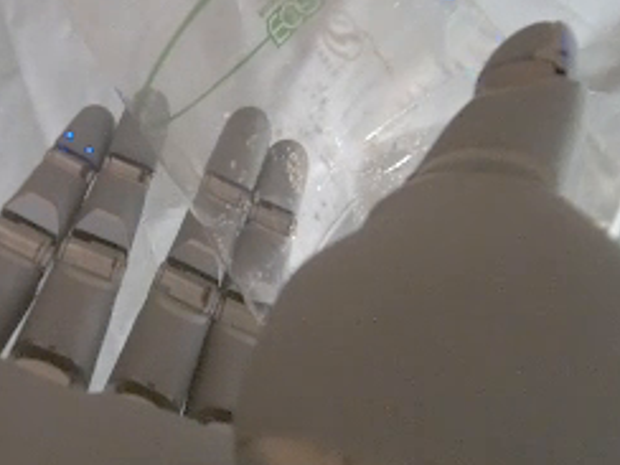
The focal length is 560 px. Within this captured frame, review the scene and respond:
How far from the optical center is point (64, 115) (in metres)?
0.482

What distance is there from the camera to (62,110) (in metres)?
0.481

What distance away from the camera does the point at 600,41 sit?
52.1cm

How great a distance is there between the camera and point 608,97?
0.523 metres

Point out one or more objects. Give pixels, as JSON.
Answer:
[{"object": "empty clear plastic cup", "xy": [252, 3]}]

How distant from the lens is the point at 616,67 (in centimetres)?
52.2
